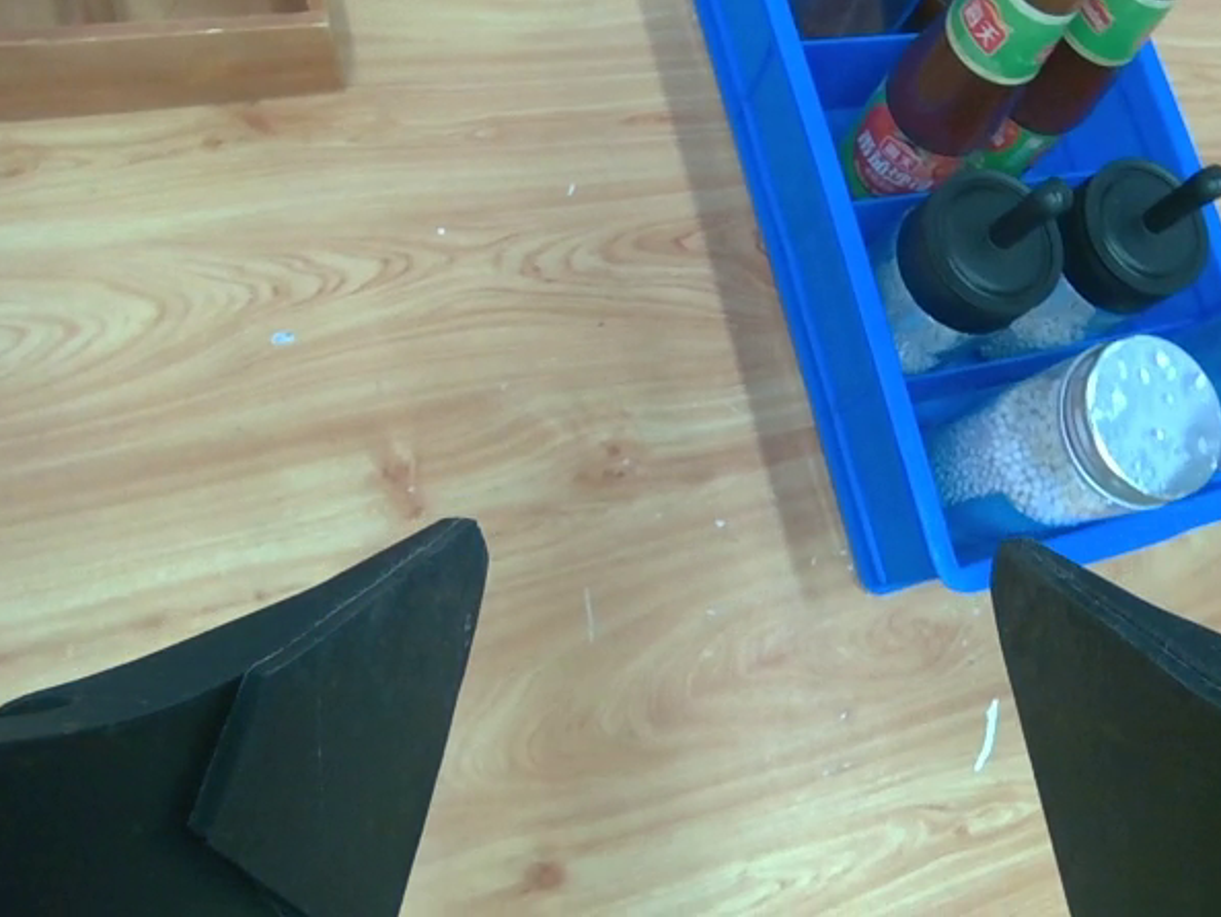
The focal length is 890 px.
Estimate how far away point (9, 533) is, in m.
0.331
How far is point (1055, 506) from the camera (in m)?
0.321
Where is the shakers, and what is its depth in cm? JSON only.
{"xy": [1145, 418], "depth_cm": 29.2}
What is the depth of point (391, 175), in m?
0.404
